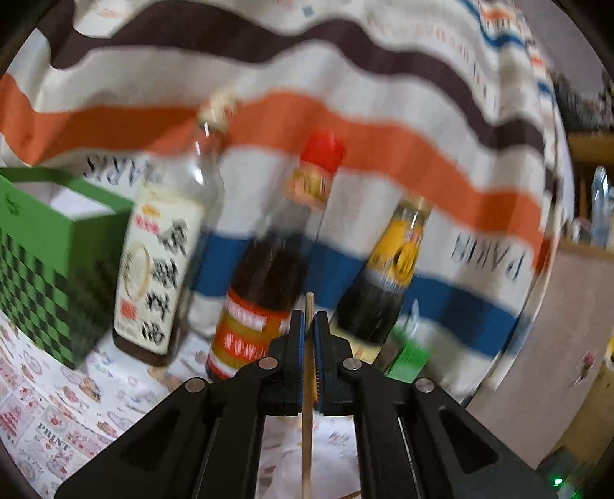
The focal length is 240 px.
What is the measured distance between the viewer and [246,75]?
20.9cm

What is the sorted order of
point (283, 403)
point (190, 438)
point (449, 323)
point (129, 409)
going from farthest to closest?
point (449, 323) > point (129, 409) > point (283, 403) > point (190, 438)

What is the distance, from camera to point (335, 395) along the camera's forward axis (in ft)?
0.23

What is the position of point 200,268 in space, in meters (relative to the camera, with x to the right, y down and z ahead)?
(-0.098, 0.011, 0.205)

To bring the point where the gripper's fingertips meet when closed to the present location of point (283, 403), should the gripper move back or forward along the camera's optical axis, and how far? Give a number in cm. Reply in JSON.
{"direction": "back", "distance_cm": 6.4}

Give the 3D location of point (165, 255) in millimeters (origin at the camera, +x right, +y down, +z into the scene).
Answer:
(-108, -1, 159)

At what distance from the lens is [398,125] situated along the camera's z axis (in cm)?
19.8

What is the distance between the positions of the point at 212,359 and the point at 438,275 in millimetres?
291

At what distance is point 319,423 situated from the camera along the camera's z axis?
20.6 centimetres

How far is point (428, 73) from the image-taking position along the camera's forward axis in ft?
0.60

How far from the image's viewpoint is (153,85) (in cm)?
15.4

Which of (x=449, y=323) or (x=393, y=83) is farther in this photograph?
(x=449, y=323)

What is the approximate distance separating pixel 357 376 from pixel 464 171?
298 mm

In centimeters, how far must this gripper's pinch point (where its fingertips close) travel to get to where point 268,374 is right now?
5.8

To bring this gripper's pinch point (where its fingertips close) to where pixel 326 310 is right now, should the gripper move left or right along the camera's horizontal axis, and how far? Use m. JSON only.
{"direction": "right", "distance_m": 0.022}

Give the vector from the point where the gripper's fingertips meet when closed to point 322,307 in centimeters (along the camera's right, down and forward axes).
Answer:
(1.8, 1.8, 10.7)

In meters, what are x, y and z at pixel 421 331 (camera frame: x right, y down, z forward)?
(0.165, 0.108, 0.295)

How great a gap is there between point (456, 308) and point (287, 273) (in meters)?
0.23

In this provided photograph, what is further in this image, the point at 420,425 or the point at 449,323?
the point at 449,323

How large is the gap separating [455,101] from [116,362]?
460 millimetres

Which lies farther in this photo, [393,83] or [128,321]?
[393,83]

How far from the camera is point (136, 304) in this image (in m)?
0.16

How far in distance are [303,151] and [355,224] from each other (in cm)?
8.4

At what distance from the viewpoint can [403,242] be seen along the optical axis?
206mm

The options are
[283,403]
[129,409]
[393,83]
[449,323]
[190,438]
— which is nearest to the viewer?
[190,438]

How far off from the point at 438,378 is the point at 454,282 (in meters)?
0.13

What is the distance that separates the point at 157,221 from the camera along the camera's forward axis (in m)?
0.15
